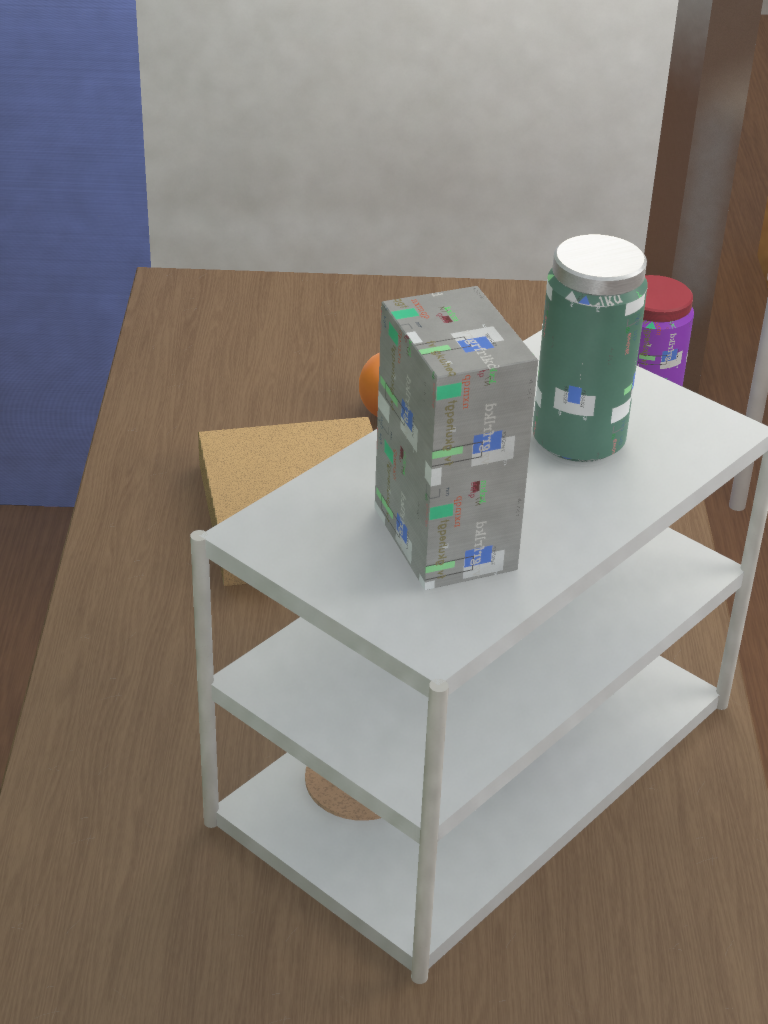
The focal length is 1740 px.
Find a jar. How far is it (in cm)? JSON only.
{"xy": [589, 347], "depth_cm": 119.7}
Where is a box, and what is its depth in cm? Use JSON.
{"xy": [453, 434], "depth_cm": 106.9}
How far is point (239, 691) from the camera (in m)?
1.25
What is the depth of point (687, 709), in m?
1.45
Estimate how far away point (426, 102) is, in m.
2.10
